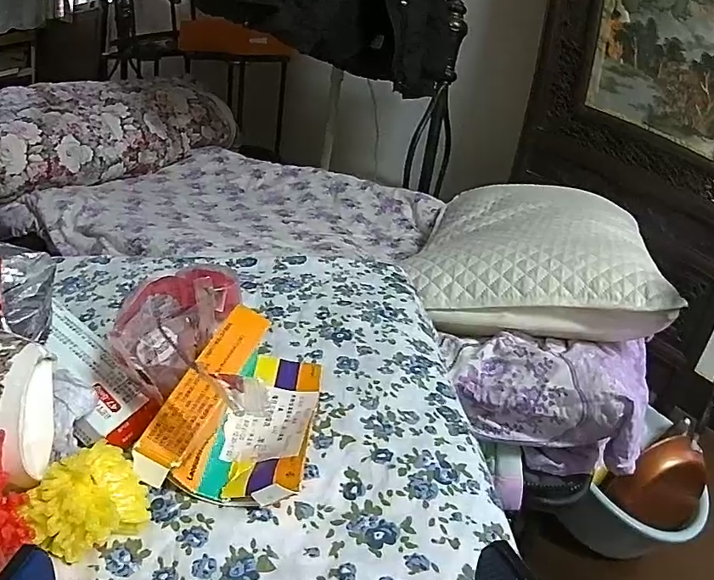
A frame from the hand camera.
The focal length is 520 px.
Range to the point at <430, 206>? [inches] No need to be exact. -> 46 inches
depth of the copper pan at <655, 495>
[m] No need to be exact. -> 0.75 meters
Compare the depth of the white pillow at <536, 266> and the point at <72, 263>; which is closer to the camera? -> the point at <72, 263>
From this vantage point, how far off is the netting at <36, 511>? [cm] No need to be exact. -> 15 centimeters
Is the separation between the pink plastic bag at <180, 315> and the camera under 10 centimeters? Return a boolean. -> false
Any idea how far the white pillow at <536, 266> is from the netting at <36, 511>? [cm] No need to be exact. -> 55 centimeters
